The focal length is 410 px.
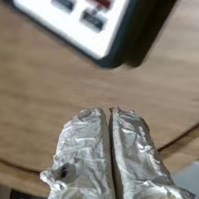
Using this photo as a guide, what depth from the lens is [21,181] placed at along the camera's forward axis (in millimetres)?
323

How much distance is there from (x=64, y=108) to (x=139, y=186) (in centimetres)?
20.6

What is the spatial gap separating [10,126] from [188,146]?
0.15m

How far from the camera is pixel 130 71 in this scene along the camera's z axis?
262 millimetres

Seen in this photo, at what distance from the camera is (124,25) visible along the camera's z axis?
0.22 metres

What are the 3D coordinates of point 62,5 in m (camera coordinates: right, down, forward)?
(-0.022, -0.053, 0.238)

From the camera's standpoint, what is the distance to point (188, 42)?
24.1 cm

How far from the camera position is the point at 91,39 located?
9.21 inches

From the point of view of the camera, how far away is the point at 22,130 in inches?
12.53

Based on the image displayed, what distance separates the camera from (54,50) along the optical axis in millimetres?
287

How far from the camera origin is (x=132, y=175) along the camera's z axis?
0.10 metres

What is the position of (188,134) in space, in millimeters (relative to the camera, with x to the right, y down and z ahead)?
(54, 22, 251)

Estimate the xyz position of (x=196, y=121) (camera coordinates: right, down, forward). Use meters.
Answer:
(0.057, 0.014, 0.246)

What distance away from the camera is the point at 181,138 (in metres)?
0.25

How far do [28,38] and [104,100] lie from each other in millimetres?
74
